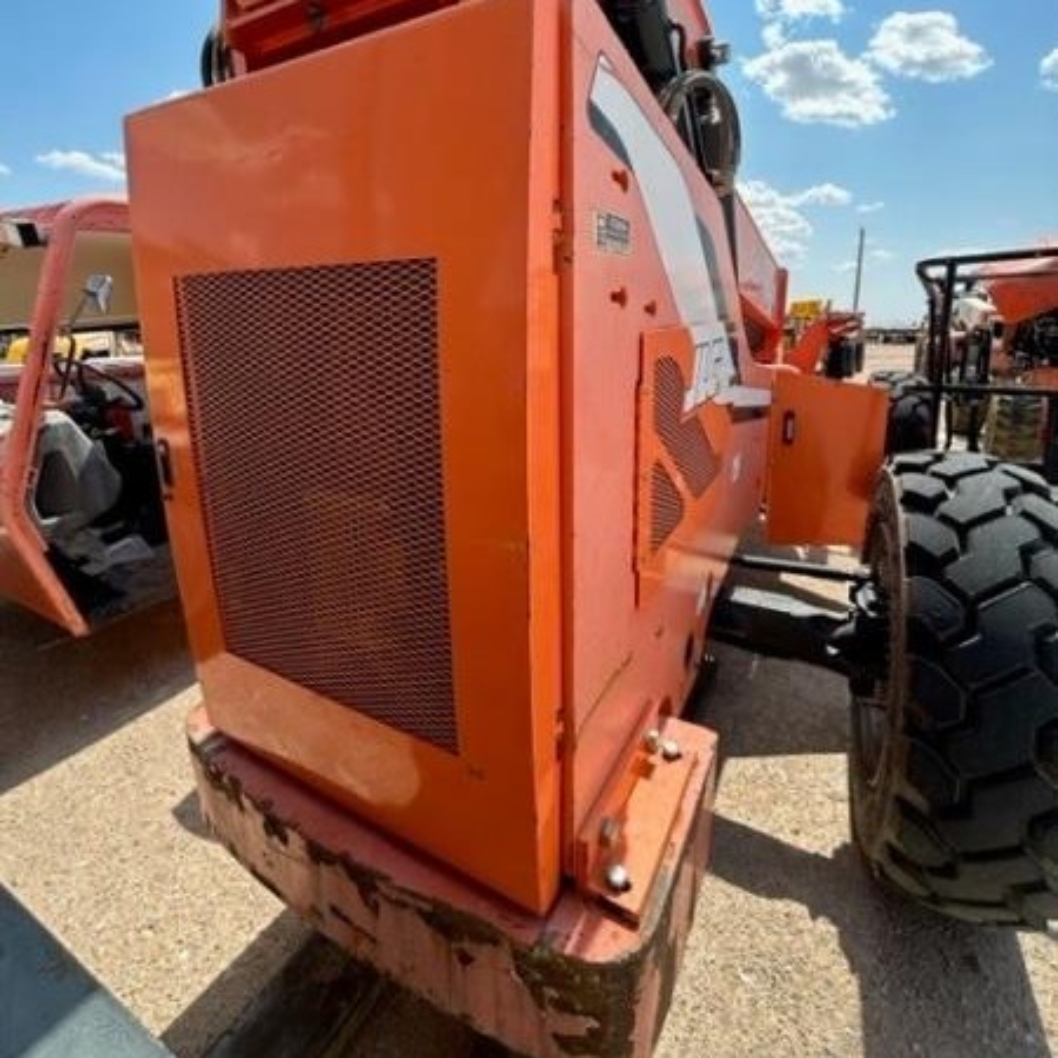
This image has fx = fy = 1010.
Q: In terms of distance from the camera, does the steering wheel at (x=114, y=382) exceed the hydraulic hose at (x=711, y=123)?
A: yes
Q: Determine whether the point at (x=288, y=619) is positioned at a distance of less than 4.5 meters from the camera.
A: yes
Q: Is the metal mesh grille at (x=327, y=478) or is the orange body panel at (x=824, y=459) the farther one from the camera?
A: orange body panel
